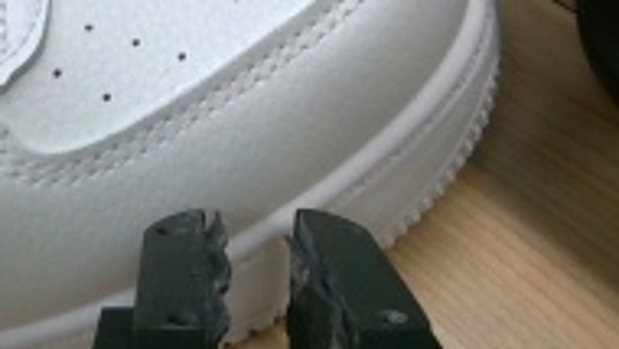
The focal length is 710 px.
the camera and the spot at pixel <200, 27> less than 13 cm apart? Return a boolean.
True

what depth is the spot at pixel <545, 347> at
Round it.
Approx. 13 cm

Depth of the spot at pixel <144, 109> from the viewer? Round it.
Approx. 10 cm

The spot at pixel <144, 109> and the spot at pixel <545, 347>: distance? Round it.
Approx. 8 cm

